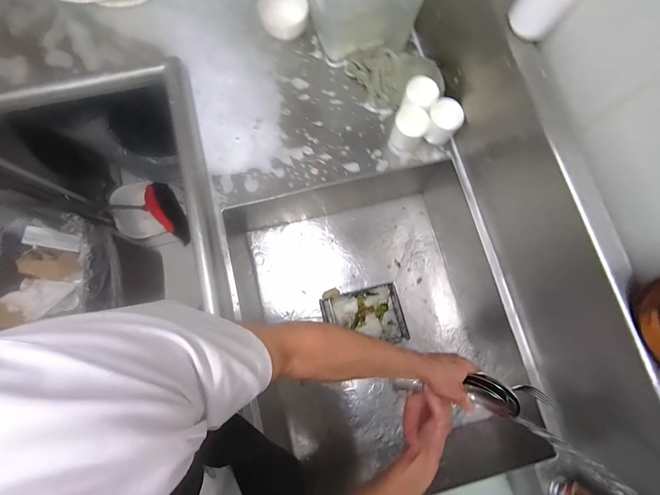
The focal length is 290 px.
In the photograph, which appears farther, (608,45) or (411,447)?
(411,447)

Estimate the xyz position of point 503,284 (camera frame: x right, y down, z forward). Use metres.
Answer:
(0.349, 0.075, 0.590)

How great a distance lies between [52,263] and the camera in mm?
932

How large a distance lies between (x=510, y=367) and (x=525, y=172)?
487 mm

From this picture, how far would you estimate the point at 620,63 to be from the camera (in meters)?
0.365

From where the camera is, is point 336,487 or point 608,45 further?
point 336,487

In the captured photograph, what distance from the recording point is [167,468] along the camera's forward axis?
0.160 metres

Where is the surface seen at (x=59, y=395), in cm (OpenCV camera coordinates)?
(-12.2, 6.7, 13.2)

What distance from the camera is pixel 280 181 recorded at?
62.3 centimetres

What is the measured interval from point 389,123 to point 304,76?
230 mm

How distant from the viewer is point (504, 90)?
48.1 cm

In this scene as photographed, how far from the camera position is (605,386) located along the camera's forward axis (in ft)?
1.448

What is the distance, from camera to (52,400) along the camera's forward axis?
0.425 feet

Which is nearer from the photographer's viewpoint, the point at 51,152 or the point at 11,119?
the point at 11,119

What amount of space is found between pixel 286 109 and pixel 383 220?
0.378 m

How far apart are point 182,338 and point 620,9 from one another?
1.981ft

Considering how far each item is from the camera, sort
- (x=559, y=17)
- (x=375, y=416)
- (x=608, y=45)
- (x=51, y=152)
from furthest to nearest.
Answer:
(x=51, y=152) → (x=375, y=416) → (x=559, y=17) → (x=608, y=45)

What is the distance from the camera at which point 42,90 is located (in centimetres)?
57.6

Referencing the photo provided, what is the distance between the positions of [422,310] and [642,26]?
0.621 m

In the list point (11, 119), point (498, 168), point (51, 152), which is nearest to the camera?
point (498, 168)

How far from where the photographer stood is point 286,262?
31.64 inches

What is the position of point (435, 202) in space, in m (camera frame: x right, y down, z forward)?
(0.289, -0.123, 0.799)

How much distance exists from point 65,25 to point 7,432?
0.973m
